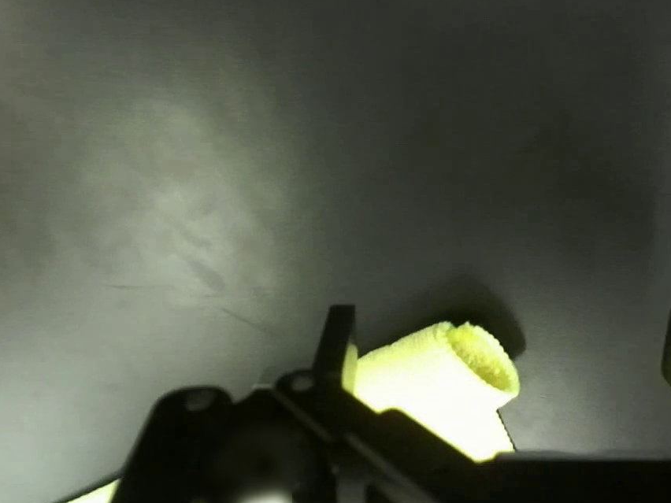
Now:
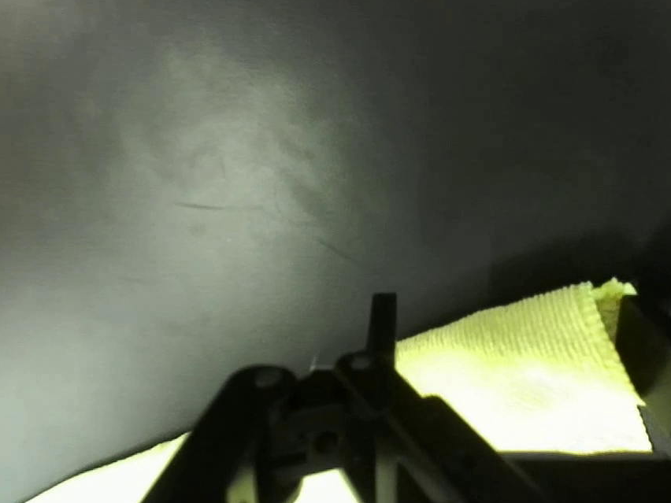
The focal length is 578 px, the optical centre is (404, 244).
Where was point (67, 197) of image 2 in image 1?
[10, 284]
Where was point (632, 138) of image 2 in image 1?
[439, 224]
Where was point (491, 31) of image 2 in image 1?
[329, 151]
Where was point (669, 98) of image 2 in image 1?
[460, 196]
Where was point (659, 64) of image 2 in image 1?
[449, 173]
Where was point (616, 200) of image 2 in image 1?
[435, 269]
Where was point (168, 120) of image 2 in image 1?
[90, 220]
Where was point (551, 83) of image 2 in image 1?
[377, 186]
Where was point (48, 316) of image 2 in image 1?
[1, 385]
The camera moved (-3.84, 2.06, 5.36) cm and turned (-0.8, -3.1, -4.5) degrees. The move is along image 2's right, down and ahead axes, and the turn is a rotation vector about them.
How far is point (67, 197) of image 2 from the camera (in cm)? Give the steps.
In image 1: (10, 284)
Lens distortion: small
With the camera's turn undone = (10, 284) rotated by (0.8, 3.1, 4.5) degrees = (53, 246)
Shift in y = 246 - 197 = 49 px
Pixels from centre = 246 - 244 = 2 px
Depth = (focal length * move down - pixels from centre * move ahead) / shift = (578 * 2.06 - 2 * 5.36) / 49 = (1190.68 - 10.72) / 49 = 1179.96 / 49 = 24.1 cm
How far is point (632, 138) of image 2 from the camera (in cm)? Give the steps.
In image 1: (439, 224)
Lens distortion: small
With the camera's turn undone = (439, 224) rotated by (0.8, 3.1, 4.5) degrees = (472, 220)
Shift in x = 472 - 632 = -160 px
Pixels from centre = 472 - 404 = 68 px
Depth = (focal length * move right - pixels from centre * move ahead) / shift = (578 * (-3.84) - 68 * 5.36) / (-160) = (-2219.52 - 364.48) / (-160) = -2584 / (-160) = 16.1 cm
